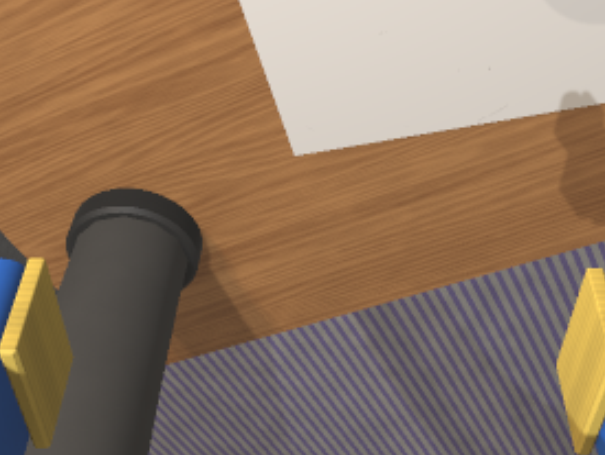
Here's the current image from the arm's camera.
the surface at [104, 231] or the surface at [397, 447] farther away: the surface at [397, 447]
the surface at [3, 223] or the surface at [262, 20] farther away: the surface at [3, 223]
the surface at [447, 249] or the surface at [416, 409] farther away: the surface at [416, 409]
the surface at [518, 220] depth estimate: 60.2 centimeters
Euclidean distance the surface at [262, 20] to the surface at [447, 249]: 21.3 centimeters
